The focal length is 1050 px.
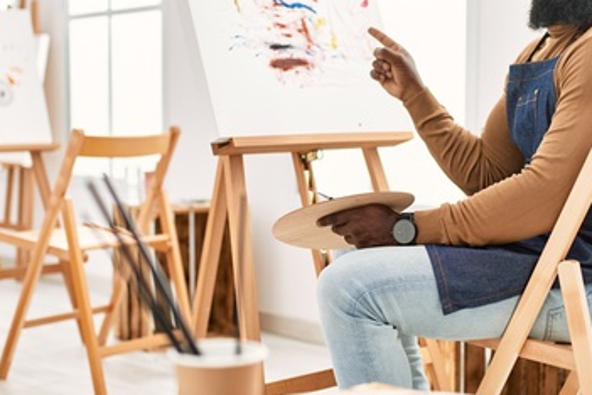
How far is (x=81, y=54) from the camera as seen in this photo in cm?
527

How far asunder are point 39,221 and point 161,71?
4.18ft

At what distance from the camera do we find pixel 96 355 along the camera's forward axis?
10.7 feet

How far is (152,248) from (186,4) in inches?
58.2

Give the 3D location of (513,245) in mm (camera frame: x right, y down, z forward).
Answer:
(405, 89, 1921)

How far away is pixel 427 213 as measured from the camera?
74.8 inches

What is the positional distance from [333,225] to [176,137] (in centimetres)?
165

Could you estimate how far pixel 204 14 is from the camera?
2298 millimetres

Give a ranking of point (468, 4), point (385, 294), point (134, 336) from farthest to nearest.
point (134, 336) > point (468, 4) > point (385, 294)

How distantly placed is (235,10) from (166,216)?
4.39ft

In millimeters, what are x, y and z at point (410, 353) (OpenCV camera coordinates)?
(215, 292, 1943)

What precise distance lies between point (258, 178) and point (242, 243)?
208 cm

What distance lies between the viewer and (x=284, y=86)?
93.9 inches

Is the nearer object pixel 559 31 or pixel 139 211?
pixel 559 31

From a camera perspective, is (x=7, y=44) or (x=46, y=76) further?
(x=46, y=76)

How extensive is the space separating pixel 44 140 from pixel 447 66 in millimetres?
1728

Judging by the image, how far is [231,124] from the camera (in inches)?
88.4

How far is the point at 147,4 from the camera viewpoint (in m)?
4.80

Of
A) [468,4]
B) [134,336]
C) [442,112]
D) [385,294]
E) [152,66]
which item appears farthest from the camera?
[152,66]

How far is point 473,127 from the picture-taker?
331cm

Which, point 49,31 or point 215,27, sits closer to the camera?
point 215,27

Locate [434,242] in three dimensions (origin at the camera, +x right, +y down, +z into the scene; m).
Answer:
(0.25, 0.08, 1.91)

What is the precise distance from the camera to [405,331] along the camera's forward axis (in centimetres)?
186
